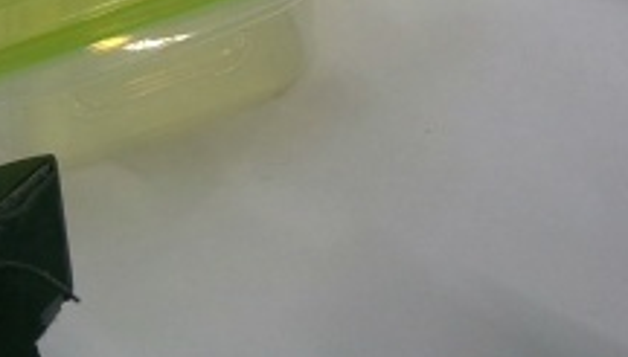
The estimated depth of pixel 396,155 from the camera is 15 cm.
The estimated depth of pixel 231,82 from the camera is 17 cm.
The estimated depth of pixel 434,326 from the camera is 13 cm.
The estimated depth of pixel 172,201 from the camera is 16 cm.
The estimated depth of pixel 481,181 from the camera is 15 cm.
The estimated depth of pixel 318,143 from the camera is 16 cm.
